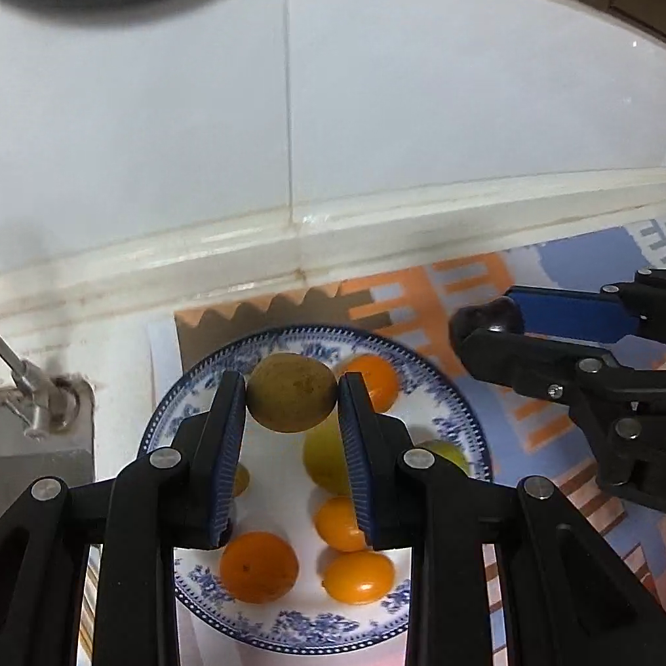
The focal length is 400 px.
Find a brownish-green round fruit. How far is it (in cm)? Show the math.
Position in the image: (290, 396)
Endpoints: (284, 432), (297, 354)
Size in pixels = sqrt((297 - 284)^2 + (432 - 354)^2) = 79 px
Physical size: about 2.4 cm
Depth = focal length * physical size / size in pixels = 400 * 2.4 / 79 = 12.2 cm
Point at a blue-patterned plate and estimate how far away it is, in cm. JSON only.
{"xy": [304, 621], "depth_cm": 15.7}
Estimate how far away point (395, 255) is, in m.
0.35
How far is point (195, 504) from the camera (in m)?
0.07
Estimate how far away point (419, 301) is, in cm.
32.0
